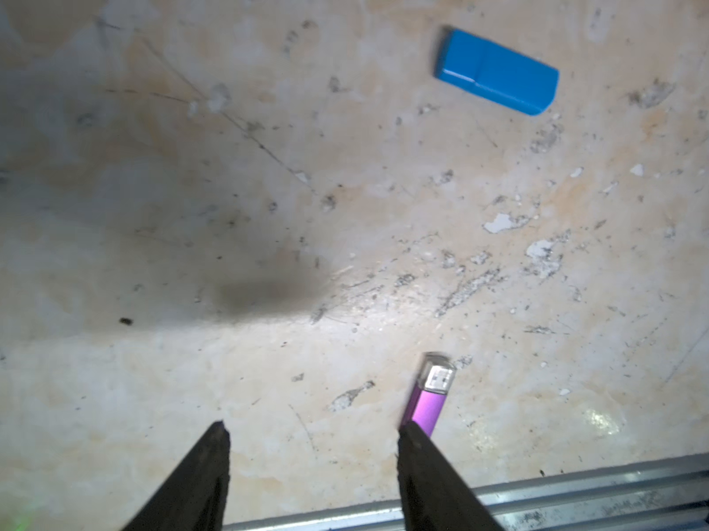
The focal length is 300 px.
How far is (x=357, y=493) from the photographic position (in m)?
0.184

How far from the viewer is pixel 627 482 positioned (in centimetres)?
23.5

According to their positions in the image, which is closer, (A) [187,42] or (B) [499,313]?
(A) [187,42]

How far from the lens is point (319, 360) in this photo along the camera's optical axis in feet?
0.502

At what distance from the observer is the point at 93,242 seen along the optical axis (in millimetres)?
114

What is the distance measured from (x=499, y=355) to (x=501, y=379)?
1.6 cm

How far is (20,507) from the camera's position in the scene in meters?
0.137

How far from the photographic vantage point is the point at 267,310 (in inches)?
5.48

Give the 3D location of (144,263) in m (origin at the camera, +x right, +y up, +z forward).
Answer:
(-0.092, 0.001, 0.121)

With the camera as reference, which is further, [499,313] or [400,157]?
[499,313]

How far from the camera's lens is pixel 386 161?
0.437ft

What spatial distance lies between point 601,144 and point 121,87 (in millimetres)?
212

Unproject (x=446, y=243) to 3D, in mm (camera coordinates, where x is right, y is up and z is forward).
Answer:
(44, 10, 151)

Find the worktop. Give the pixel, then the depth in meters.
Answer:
(137, 230), 0.117 meters

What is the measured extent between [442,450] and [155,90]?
15.0cm

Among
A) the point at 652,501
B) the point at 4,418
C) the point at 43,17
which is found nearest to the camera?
the point at 43,17

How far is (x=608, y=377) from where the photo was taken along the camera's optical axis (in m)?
0.202

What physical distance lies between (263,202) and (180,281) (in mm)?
50
